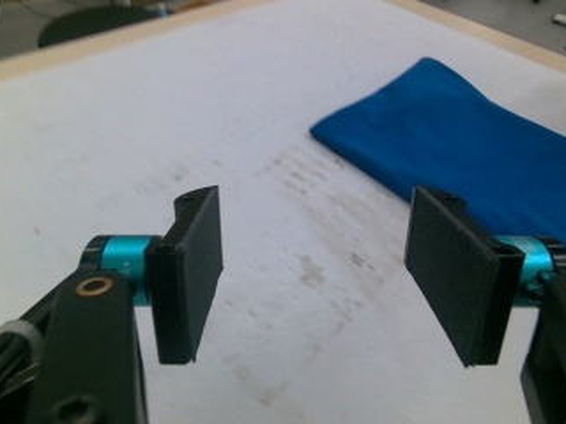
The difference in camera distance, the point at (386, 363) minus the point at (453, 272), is 0.113 m.
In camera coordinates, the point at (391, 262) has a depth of 0.241 m.
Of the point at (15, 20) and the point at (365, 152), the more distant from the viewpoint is the point at (15, 20).
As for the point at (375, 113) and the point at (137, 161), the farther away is the point at (375, 113).
